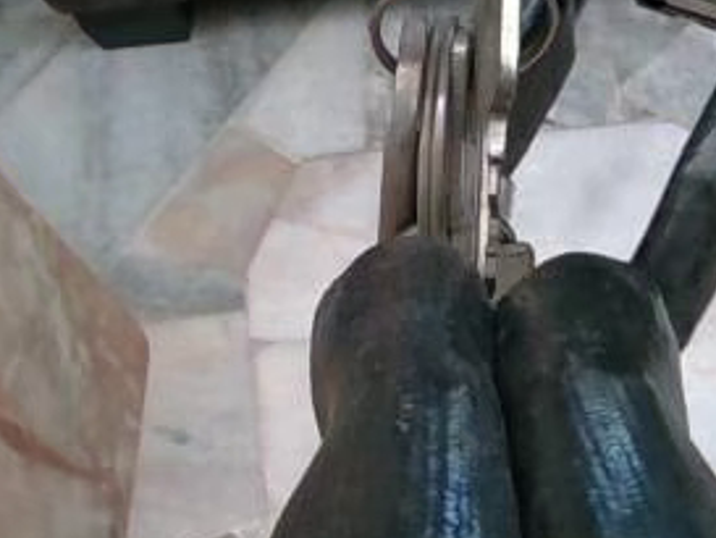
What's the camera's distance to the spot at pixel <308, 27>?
approximately 50.1 in
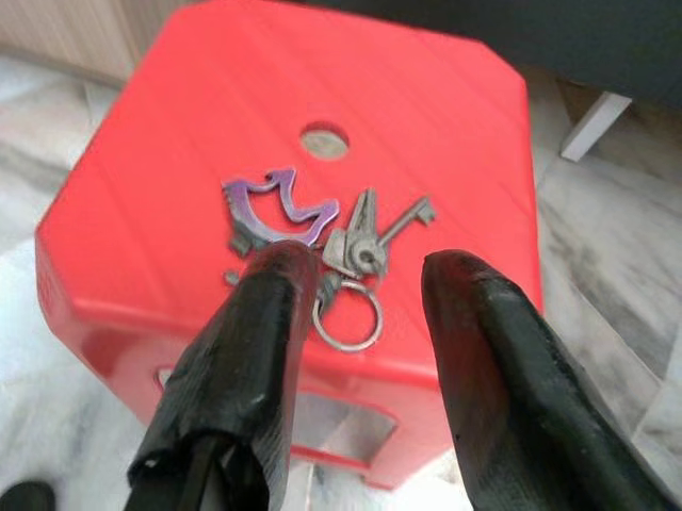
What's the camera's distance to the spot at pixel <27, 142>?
approximately 30.3 in
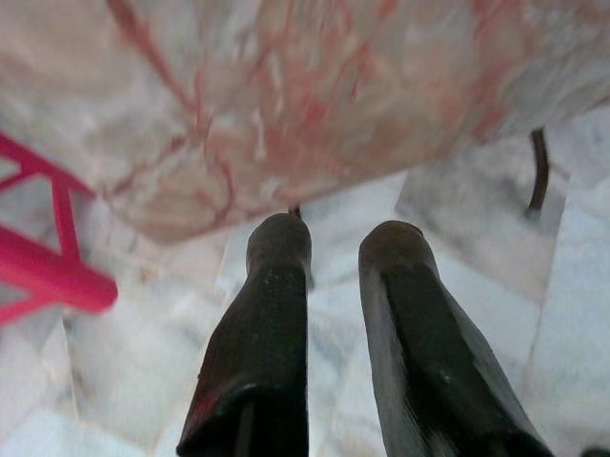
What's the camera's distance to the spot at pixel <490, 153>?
approximately 33.5 in
